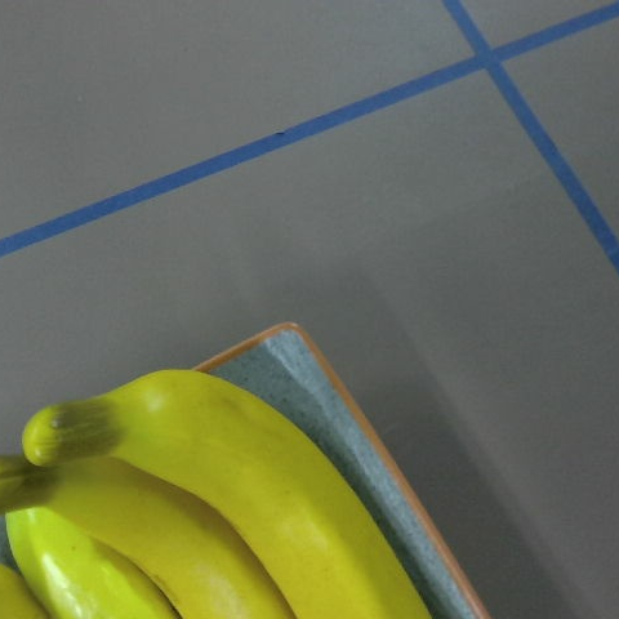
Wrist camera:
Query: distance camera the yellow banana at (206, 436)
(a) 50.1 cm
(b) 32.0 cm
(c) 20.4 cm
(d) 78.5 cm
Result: c
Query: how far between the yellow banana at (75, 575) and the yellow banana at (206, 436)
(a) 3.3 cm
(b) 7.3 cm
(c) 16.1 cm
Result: b
